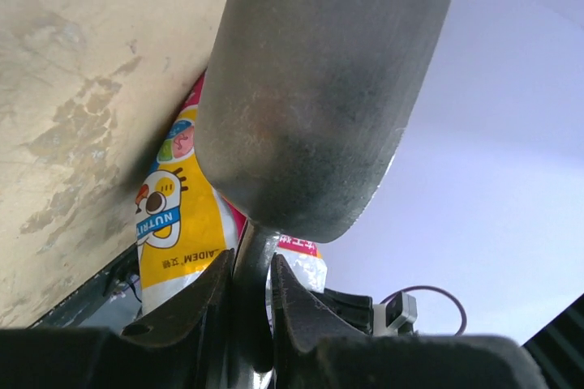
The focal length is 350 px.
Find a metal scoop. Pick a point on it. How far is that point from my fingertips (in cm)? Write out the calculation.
Where the fingertips would meet: pixel (252, 254), depth: about 14.8 cm
Metal scoop: pixel (311, 113), depth: about 8.7 cm
Forward = object depth - fingertip depth = 8.7 - 14.8 = -6.1 cm
Right of the fingertips: about 1.8 cm
Down from the fingertips: about -4.5 cm
Straight-line distance = sqrt(forward^2 + right^2 + down^2) = sqrt((-6.1)^2 + 1.8^2 + (-4.5)^2) = 7.8 cm
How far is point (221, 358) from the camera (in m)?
0.091
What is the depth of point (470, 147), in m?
0.787
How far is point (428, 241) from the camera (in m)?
0.871
